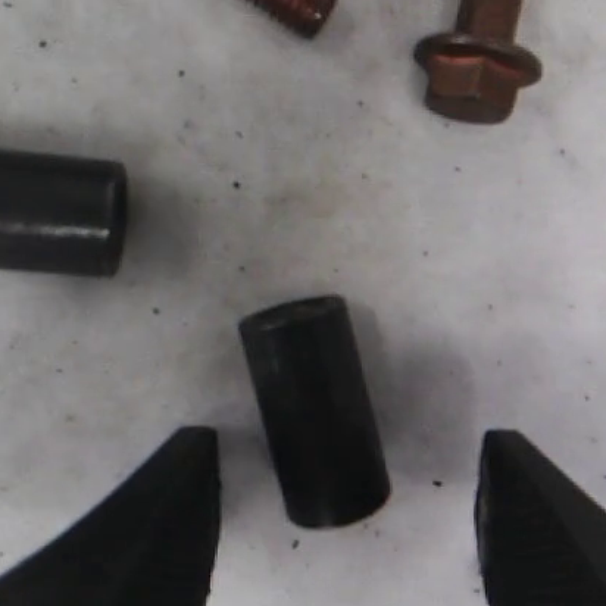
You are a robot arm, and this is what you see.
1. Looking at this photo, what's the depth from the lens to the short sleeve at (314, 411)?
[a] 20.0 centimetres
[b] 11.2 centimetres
b
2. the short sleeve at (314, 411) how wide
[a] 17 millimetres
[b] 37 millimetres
a
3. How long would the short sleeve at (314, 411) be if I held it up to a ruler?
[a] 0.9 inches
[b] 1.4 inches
b
